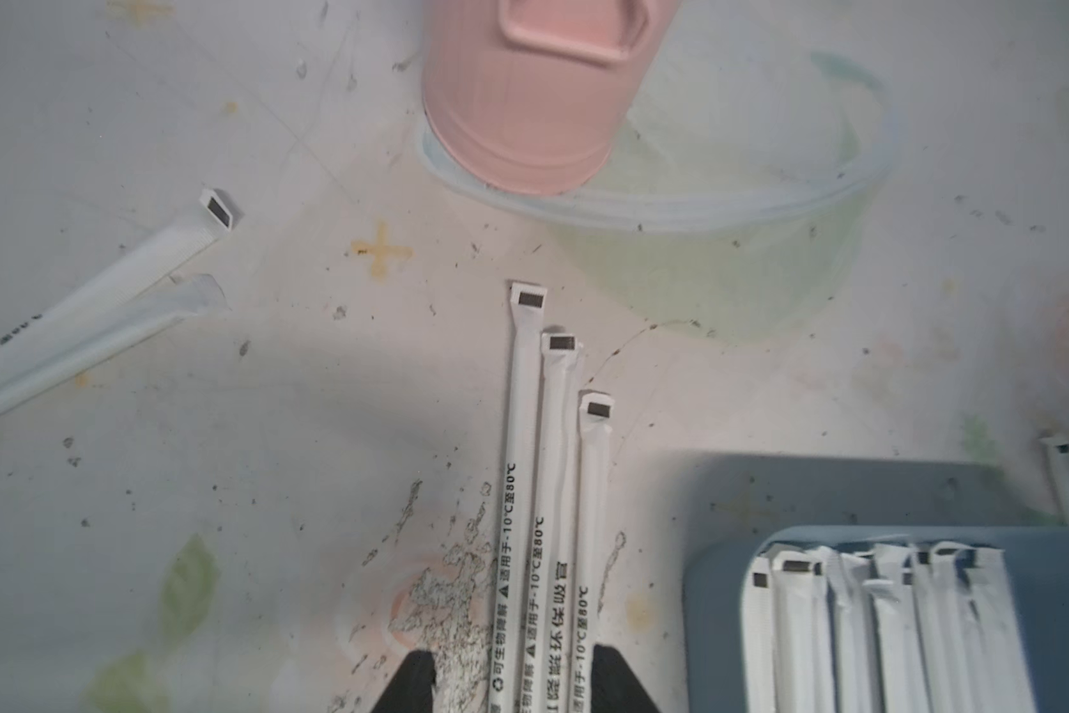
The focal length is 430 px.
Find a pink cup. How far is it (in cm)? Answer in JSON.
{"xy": [535, 70], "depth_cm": 13.8}
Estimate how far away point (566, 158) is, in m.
0.17
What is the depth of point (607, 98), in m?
0.15
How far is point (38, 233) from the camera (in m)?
0.16
